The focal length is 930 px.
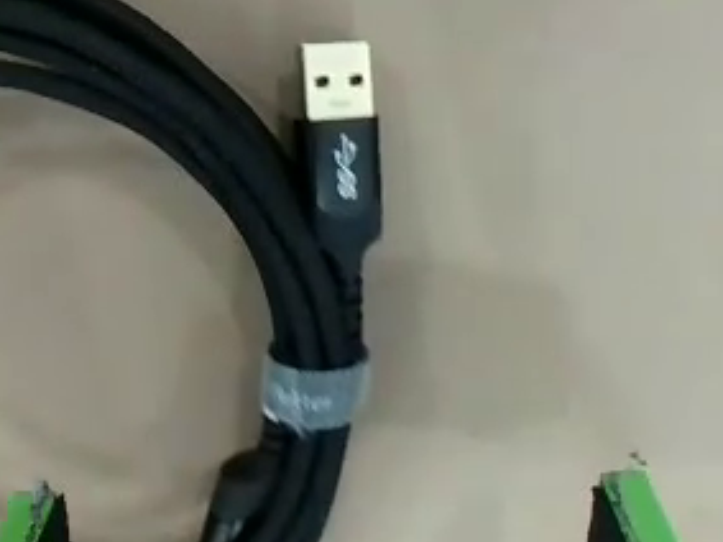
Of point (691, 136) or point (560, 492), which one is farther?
point (560, 492)

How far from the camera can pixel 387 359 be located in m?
0.18

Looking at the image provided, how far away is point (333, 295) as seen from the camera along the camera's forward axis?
153 mm

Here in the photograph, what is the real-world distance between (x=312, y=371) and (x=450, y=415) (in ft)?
0.13

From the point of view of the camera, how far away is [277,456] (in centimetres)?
16.3

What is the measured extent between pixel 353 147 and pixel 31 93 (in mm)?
55

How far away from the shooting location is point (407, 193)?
0.548 ft

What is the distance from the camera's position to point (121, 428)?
181 mm

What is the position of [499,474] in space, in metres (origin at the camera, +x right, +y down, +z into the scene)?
(0.028, 0.042, 0.186)

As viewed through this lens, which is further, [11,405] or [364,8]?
[11,405]

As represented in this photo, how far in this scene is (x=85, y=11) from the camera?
5.58 inches

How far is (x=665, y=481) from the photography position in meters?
0.19

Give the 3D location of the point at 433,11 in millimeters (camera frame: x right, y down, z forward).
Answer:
(13, -45, 157)

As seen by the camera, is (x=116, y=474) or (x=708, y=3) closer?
(x=708, y=3)

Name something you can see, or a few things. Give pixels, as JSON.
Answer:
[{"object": "small band", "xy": [307, 394]}]

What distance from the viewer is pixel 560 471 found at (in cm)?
18.6

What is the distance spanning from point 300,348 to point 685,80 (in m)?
0.09

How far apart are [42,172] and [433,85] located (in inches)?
2.89
